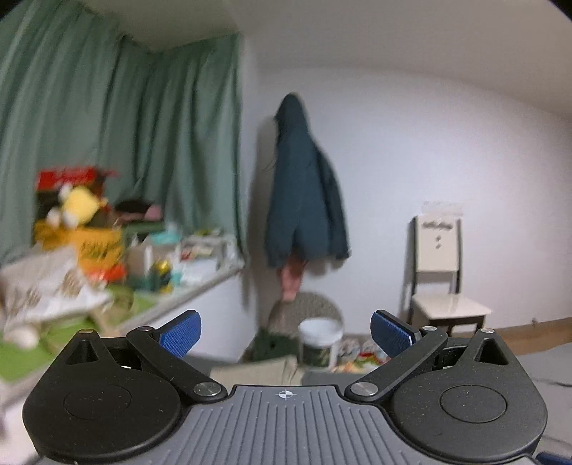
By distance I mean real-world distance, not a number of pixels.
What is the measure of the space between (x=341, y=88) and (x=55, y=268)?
182.6 centimetres

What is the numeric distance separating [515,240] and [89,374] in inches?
91.68

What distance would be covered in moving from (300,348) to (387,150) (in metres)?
1.32

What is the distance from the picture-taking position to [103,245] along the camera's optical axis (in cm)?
81.0

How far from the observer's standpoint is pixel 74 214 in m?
0.71

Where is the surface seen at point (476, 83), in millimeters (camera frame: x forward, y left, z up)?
(1357, -1423, 1224)

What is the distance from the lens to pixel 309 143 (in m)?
1.38

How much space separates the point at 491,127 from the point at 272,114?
1.65m

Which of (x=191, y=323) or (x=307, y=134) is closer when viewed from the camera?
(x=191, y=323)

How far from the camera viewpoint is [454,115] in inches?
58.20

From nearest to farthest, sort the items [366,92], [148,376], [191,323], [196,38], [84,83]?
[148,376]
[191,323]
[84,83]
[196,38]
[366,92]

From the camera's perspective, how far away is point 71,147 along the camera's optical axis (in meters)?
0.83

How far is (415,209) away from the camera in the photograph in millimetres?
1593

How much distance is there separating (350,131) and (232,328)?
4.509ft

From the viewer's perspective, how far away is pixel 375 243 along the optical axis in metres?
1.65

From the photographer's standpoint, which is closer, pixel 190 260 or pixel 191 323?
pixel 191 323

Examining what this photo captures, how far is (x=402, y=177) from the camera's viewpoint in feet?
5.19

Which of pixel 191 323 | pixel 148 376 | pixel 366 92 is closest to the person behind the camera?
pixel 148 376

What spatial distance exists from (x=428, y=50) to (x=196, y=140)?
4.951 ft

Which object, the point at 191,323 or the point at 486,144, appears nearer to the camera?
the point at 191,323

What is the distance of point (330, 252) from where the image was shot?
61.01 inches

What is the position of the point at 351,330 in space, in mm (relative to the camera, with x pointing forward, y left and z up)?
(1734, -439, -564)

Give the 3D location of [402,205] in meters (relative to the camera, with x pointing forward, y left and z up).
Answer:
(1.600, -0.743, 0.265)
